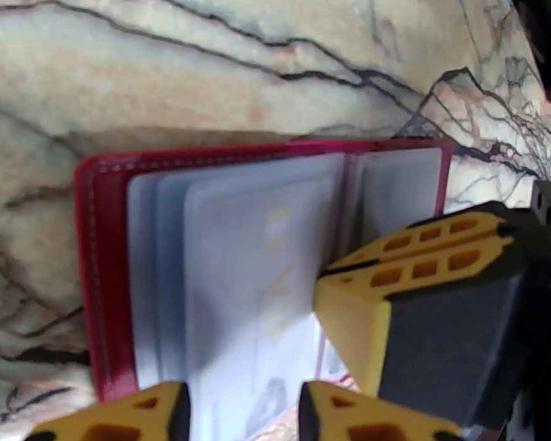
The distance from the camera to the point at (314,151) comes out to 12 centimeters.
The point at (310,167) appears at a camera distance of 12 centimeters.
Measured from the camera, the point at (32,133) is 7 centimeters away.
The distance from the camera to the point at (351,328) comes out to 12 centimeters.
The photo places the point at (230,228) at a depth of 10 centimeters.
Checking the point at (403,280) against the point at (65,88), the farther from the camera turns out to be the point at (403,280).
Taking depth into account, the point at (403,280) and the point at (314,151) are 5 centimeters apart.
